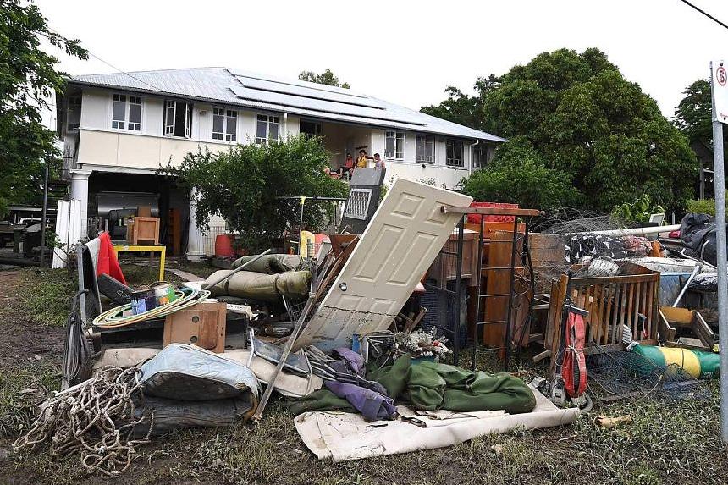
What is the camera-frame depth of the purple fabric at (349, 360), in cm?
498.8
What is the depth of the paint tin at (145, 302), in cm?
489.5
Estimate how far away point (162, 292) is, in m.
5.082
